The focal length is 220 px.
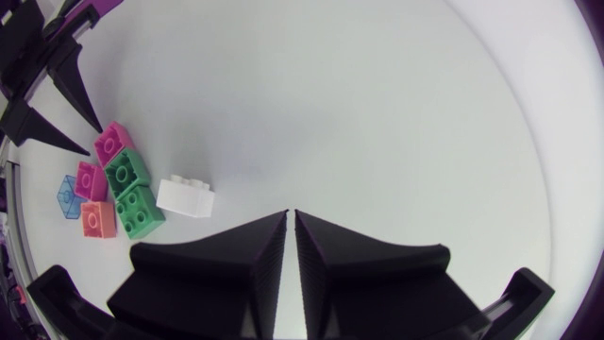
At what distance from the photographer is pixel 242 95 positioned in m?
0.173

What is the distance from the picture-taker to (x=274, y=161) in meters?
0.162

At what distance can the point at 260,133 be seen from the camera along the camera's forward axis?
16.6cm

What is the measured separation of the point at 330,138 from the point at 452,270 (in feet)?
0.605

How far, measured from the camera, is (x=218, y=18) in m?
0.194

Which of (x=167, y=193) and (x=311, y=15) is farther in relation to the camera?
(x=311, y=15)

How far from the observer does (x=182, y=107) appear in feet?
0.546

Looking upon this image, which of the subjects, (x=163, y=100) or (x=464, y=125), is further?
(x=464, y=125)

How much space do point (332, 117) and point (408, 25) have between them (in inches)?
7.73

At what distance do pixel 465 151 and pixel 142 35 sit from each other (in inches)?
16.01

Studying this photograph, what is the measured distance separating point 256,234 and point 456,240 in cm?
20.1

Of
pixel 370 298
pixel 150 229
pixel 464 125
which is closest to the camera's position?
pixel 370 298

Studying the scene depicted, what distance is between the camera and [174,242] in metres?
0.141

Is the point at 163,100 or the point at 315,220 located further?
the point at 163,100

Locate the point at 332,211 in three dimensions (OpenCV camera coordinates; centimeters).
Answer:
(2.9, 3.9, 15.7)

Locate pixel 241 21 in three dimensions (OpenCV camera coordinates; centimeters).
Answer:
(-5.8, -15.0, 19.4)

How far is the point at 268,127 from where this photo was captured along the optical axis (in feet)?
0.551

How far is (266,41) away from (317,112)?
3.63 inches

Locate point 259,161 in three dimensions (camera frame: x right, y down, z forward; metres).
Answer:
(-0.026, 0.001, 0.161)

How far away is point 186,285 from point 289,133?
0.137 metres

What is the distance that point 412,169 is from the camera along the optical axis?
0.171 m

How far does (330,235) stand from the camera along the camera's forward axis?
0.079 m

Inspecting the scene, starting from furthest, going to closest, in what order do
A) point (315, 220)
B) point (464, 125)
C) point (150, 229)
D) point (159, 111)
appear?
1. point (464, 125)
2. point (159, 111)
3. point (150, 229)
4. point (315, 220)
